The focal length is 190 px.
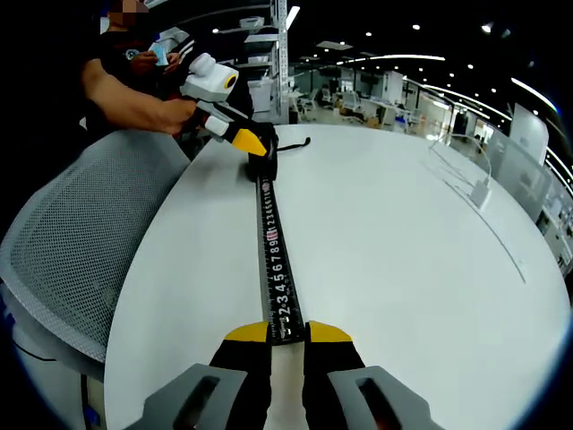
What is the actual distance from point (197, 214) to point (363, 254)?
20.7 cm

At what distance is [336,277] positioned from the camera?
0.16 m

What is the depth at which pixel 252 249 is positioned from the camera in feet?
0.61

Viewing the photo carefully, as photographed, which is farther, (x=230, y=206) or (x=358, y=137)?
(x=358, y=137)

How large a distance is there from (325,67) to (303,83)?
31.78 inches

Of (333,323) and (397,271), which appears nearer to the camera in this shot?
(333,323)

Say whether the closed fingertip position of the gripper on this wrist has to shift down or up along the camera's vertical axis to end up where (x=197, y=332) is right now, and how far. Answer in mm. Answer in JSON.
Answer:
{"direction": "down", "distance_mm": 21}

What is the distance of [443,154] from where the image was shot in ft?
1.66

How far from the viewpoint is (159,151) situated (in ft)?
1.00

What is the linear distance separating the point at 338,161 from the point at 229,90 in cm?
24.0

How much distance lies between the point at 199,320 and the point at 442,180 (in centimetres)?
51.7

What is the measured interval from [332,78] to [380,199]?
218.88 inches

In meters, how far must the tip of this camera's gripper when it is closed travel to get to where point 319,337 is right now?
0.04

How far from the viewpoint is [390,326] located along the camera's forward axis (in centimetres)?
12.5

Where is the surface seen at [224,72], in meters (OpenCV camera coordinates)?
(-0.095, -0.231, 0.198)

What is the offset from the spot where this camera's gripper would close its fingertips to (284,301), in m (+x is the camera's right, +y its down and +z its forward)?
(-0.007, -0.009, 0.005)

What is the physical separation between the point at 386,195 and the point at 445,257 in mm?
131

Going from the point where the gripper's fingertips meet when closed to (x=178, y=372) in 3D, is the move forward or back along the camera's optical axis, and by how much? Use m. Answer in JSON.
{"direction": "back", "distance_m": 0.030}

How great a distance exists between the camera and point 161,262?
0.17 metres

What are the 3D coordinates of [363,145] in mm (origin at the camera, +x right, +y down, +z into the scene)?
(195, -217, 436)

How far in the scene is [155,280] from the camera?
0.505 ft

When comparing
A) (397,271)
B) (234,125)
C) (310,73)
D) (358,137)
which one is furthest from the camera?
(310,73)

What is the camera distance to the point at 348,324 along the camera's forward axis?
0.13 m

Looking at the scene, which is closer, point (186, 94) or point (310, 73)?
point (186, 94)

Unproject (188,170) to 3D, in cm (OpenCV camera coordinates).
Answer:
(-20.6, -11.9, 34.1)

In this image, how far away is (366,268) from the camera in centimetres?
16.9

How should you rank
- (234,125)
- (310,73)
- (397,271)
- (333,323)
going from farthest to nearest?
(310,73)
(234,125)
(397,271)
(333,323)
